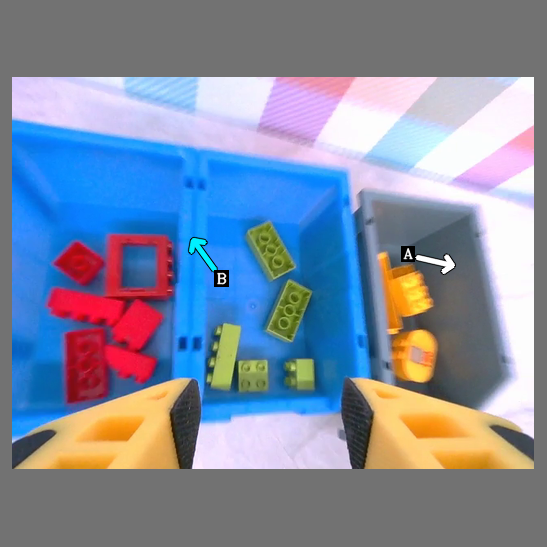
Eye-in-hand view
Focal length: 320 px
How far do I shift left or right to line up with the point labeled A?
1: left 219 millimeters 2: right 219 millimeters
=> 2: right 219 millimeters
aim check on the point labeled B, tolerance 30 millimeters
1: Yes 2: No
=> 2: No
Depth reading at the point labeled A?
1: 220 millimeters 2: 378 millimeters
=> 2: 378 millimeters
